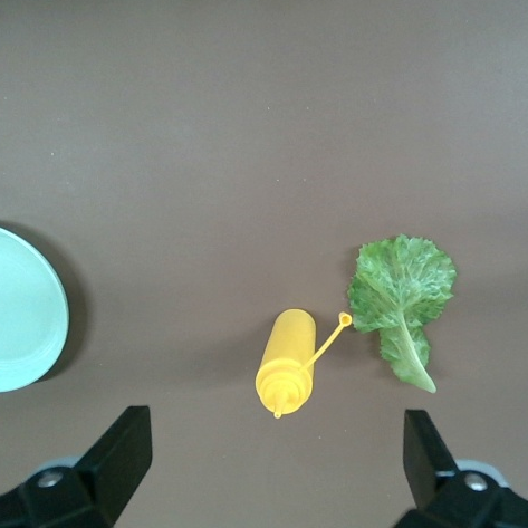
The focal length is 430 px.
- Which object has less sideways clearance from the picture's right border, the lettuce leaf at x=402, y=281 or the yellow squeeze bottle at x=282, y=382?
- the lettuce leaf
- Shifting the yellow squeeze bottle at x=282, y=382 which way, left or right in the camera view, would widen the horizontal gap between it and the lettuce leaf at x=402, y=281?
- left
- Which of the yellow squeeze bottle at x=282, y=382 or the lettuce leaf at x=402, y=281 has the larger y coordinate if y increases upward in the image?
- the lettuce leaf
